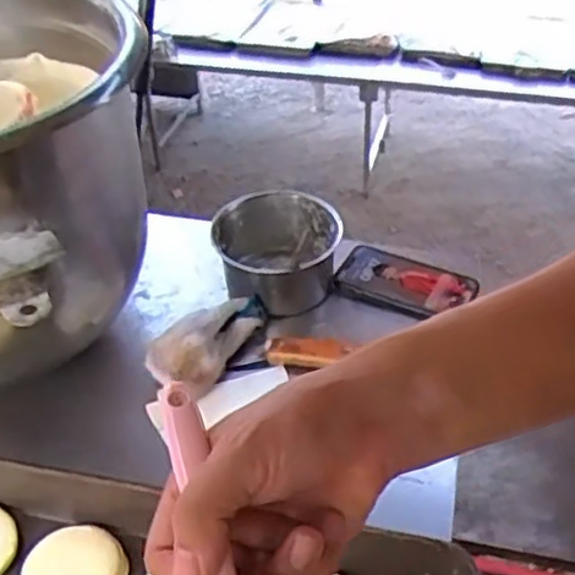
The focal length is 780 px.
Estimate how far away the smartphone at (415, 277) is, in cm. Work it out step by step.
Edges: (345, 258), (475, 298)
Real size parallel to the image plane: about 14.8 cm
Apparent size = sqrt((475 - 345)^2 + (298 - 258)^2) = 136 px
Depth = focal length * real size / apparent size = 780 * 14.8 / 136 = 84.9 cm
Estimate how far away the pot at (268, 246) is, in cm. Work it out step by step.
Edges: (210, 234), (343, 234)
Real size parallel to the image plane: about 14.1 cm
Apparent size = 343 - 210 = 133 px
Depth = focal length * real size / apparent size = 780 * 14.1 / 133 = 82.7 cm
